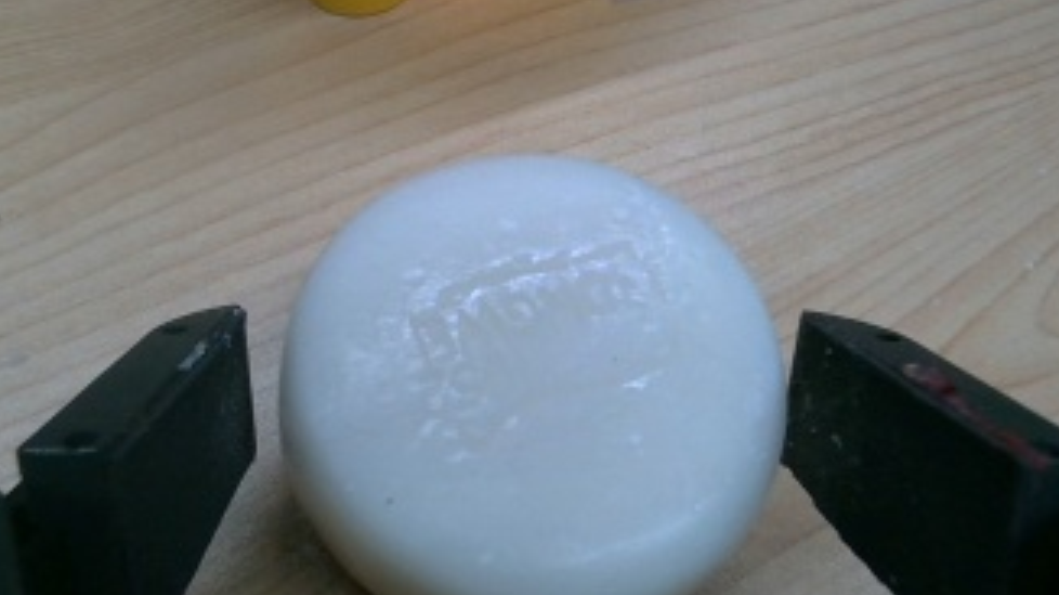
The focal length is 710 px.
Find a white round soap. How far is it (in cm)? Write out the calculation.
Position in the image: (531, 372)
Edges: (280, 401), (784, 401)
Span in the image = 784 − 280 = 504 px
True span ≈ 5.7 cm
Distance from the camera = focal length × true span ÷ span in the image = 710 × 5.7 ÷ 504 = 8.0 cm
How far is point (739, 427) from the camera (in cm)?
7.7
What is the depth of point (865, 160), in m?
0.15
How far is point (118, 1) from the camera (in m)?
0.16
